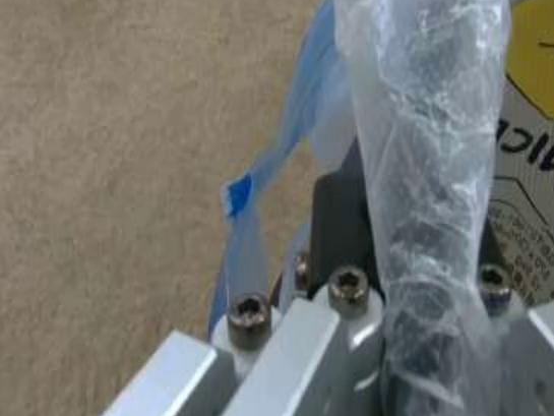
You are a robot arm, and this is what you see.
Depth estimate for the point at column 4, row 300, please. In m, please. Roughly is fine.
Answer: 0.39 m
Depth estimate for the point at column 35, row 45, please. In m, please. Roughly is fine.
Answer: 0.46 m
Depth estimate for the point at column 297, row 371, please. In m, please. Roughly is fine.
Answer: 0.08 m
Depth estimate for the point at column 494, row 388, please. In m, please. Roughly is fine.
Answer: 0.09 m
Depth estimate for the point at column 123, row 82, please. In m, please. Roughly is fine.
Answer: 0.46 m
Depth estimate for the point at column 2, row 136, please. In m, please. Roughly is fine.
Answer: 0.43 m
